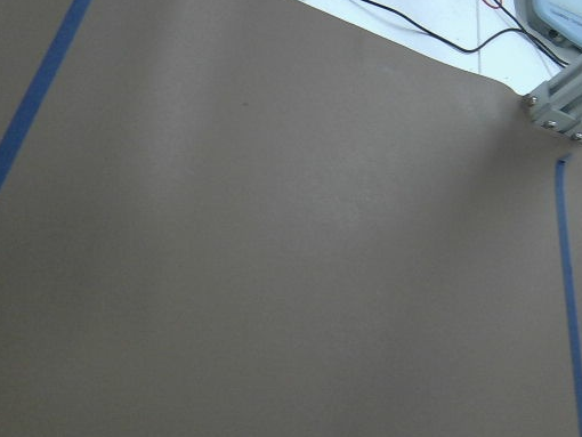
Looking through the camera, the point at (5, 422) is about 24.5 cm away.
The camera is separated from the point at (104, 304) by 28.2 cm.
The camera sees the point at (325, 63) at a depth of 41.2 cm.
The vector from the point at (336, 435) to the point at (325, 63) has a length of 26.8 cm.
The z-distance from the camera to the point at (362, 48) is 43.4 cm.
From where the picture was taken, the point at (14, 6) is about 32.7 cm away.
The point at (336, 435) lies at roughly 30.2 cm from the camera.
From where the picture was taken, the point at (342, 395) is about 31.4 cm away.
